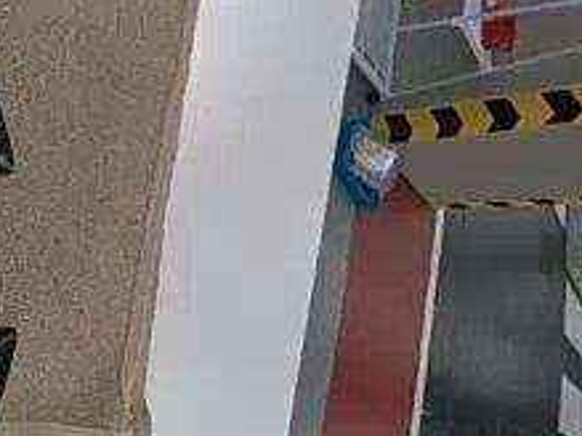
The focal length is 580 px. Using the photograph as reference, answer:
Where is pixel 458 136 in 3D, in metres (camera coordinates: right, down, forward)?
(0.607, -0.296, 2.239)

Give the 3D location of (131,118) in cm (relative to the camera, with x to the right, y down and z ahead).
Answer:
(-8.1, -5.1, 28.7)

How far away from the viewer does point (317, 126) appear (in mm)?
466

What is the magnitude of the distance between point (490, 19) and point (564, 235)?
15.427ft

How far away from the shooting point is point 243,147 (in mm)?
384

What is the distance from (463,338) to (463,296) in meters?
0.24

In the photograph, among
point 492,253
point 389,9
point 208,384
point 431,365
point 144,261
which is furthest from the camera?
point 492,253

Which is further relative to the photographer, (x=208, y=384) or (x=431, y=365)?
(x=431, y=365)

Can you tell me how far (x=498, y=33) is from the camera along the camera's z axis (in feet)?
6.61

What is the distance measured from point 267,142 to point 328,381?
1.79 metres

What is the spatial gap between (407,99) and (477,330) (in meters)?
1.86

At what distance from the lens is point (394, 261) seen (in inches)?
102.23

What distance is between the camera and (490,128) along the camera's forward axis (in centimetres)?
217.3

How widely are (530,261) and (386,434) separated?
9.359 feet

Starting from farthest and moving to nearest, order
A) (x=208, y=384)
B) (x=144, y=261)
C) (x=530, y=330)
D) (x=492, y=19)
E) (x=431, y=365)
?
(x=530, y=330) → (x=431, y=365) → (x=492, y=19) → (x=208, y=384) → (x=144, y=261)

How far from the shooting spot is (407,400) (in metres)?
2.70

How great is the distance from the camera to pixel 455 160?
2.48 meters

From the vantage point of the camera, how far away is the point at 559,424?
5868 millimetres

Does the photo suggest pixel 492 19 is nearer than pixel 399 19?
Yes

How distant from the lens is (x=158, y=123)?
302mm

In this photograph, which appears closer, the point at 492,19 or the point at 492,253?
the point at 492,19

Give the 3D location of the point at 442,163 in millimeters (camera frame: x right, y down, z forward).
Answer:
(621, -224, 2519)

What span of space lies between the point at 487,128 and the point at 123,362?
209.3cm
